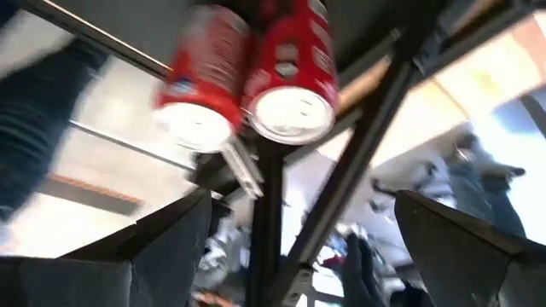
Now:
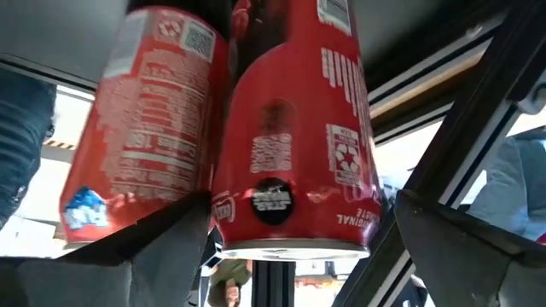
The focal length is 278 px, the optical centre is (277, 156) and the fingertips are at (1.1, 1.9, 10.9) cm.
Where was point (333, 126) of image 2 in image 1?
[316, 47]
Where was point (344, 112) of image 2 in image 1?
[321, 45]
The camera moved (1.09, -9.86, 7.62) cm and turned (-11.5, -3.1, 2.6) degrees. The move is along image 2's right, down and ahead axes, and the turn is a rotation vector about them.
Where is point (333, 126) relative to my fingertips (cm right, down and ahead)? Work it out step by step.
In image 1: (316, 47)
Lens distortion: small
Without the rotation = (316, 47) rotated by (11.5, 3.1, -2.6) degrees = (330, -28)
Shift in y = -28 - 126 = -154 px
Pixels from centre = -28 - 156 = -184 px
Depth = (focal length × move down - pixels from centre × move ahead) / shift = (278 × (-9.86) - (-184) × 7.62) / (-154) = (-2741.08 - (-1402.08)) / (-154) = -1339 / (-154) = 8.7 cm
Right of the camera = (x - centre x) × depth / focal length = (333 - 277) × 8.7 / 278 = 1.8 cm
Down from the camera = (y - centre y) × depth / focal length = (126 - 156) × 8.7 / 278 = -0.9 cm
Offset = (right, down, depth) - fingertips = (1.8, -0.9, 8.7) - (1.1, 1.9, 10.9) = (0.7, -2.8, -2.2) cm
Between the fingers? no
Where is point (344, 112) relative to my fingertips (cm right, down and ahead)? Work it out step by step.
In image 1: (321, 45)
Lens distortion: small
Without the rotation = (321, 45) rotated by (11.5, 3.1, -2.6) degrees = (335, -31)
Shift in y = -31 - 112 = -143 px
Pixels from centre = -31 - 156 = -187 px
Depth = (focal length × move down - pixels from centre × move ahead) / shift = (278 × (-9.86) - (-187) × 7.62) / (-143) = (-2741.08 - (-1424.94)) / (-143) = -1316.14 / (-143) = 9.2 cm
Right of the camera = (x - centre x) × depth / focal length = (344 - 277) × 9.2 / 278 = 2.2 cm
Down from the camera = (y - centre y) × depth / focal length = (112 - 156) × 9.2 / 278 = -1.5 cm
Offset = (right, down, depth) - fingertips = (2.2, -1.5, 9.2) - (1.1, 1.9, 10.9) = (1.1, -3.4, -1.7) cm
Between the fingers? no
